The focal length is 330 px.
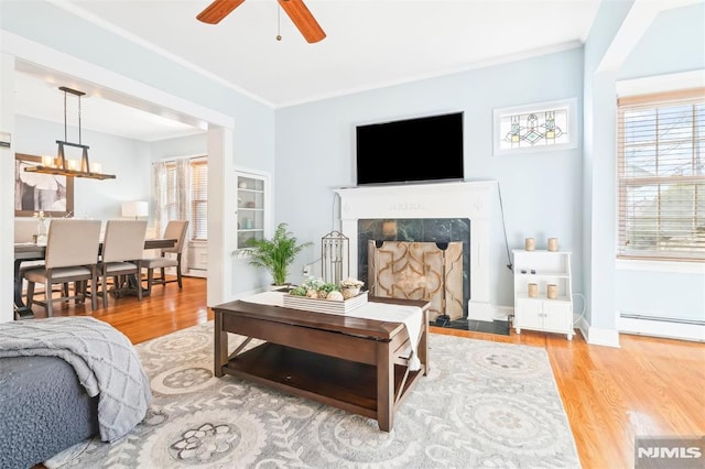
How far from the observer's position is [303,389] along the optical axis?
1827 millimetres

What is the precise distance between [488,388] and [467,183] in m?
2.15

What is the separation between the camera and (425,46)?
3.29 m

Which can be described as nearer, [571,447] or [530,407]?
[571,447]

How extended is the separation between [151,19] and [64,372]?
2.86 metres

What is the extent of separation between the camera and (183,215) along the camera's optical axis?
643 cm

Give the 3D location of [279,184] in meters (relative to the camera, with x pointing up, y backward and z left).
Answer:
(0.74, -4.88, 1.09)

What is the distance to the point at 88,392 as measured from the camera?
147 centimetres

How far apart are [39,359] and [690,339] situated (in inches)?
178

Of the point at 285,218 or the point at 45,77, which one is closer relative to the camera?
the point at 45,77

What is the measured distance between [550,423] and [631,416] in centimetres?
49

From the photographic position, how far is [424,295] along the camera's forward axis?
12.3 ft

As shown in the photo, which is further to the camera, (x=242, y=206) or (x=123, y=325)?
(x=242, y=206)

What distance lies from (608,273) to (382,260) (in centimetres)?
219

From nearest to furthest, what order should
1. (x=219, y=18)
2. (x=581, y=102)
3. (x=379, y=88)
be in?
(x=219, y=18) → (x=581, y=102) → (x=379, y=88)

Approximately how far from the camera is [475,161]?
363 centimetres

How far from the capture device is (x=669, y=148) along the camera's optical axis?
9.77 feet

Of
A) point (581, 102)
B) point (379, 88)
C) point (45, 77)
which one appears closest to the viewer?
point (45, 77)

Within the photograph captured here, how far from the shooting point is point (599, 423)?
170 cm

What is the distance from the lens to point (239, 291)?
173 inches

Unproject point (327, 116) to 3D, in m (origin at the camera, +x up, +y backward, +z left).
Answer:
(1.63, -4.52, 0.34)

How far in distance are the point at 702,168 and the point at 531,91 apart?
159 cm

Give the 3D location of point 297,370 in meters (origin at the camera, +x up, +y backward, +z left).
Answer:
(-0.85, -2.05, 0.34)
